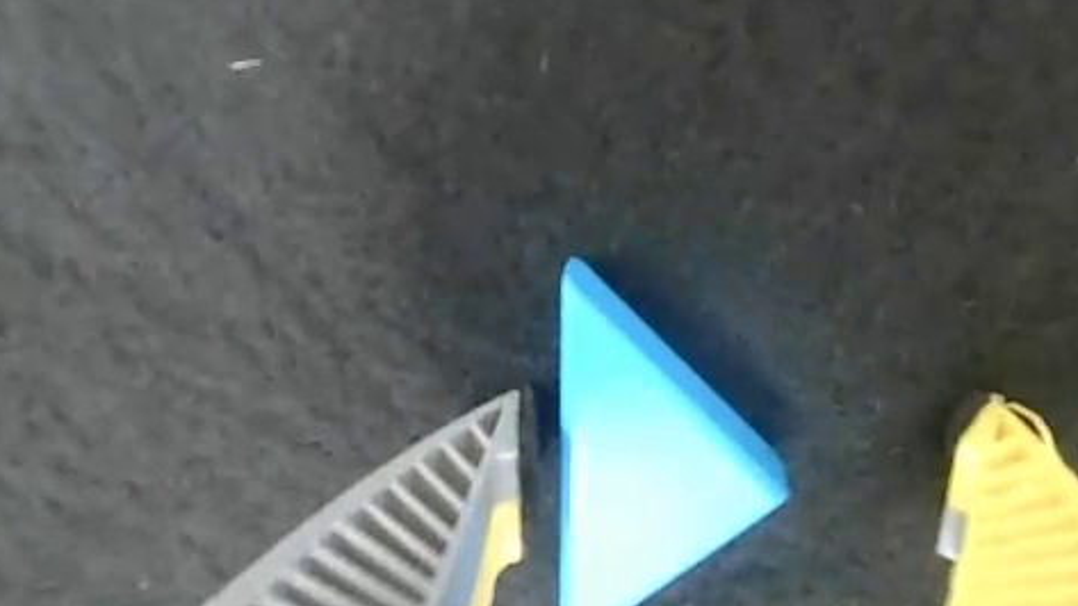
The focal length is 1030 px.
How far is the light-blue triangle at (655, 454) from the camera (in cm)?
11.3
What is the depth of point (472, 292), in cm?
11.0
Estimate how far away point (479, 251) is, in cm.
10.8
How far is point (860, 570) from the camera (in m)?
0.12
